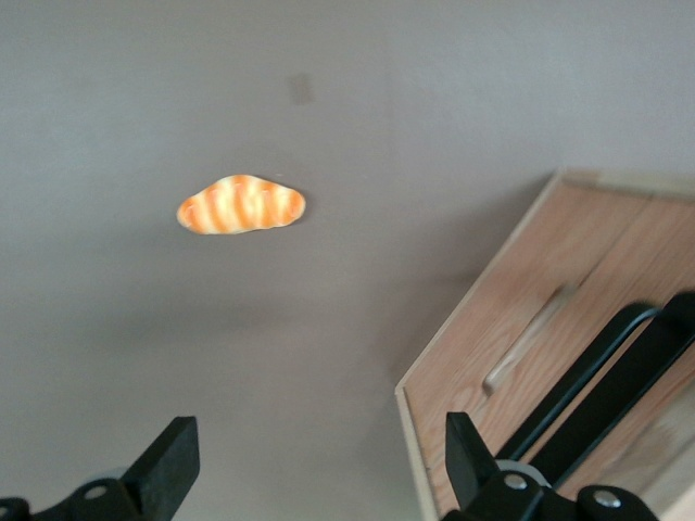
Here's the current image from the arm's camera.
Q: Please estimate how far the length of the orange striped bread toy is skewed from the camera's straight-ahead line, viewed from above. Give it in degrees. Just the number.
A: 85
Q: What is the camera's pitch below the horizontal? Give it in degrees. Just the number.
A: 75
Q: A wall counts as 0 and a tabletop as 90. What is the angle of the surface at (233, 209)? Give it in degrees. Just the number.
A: 86
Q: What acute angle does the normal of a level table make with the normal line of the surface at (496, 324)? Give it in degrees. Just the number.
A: 89
